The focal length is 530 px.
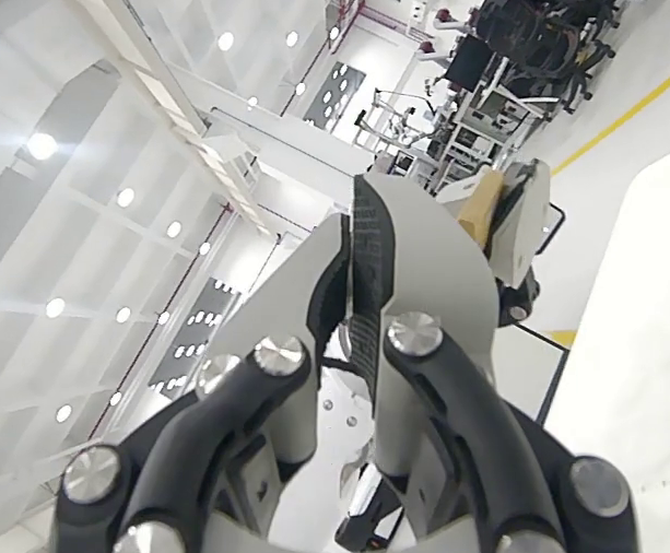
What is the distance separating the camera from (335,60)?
5.86 meters

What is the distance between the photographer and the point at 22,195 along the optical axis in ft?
12.25

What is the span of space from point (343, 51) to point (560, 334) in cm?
451.5

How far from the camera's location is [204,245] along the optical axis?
6.48 m

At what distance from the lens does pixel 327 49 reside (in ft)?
19.53

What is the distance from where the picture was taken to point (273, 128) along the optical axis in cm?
462.4

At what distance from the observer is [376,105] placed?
5630 millimetres

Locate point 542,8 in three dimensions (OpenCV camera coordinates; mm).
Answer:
(1634, -2076, 3853)

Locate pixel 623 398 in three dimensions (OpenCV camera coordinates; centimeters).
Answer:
(25.5, 10.5, 47.7)

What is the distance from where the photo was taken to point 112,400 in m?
6.52

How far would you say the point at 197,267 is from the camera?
6496 millimetres

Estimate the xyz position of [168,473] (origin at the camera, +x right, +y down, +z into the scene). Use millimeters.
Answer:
(-21, 26, 71)

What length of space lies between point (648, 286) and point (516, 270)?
0.35m

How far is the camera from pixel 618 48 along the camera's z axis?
11.699 ft
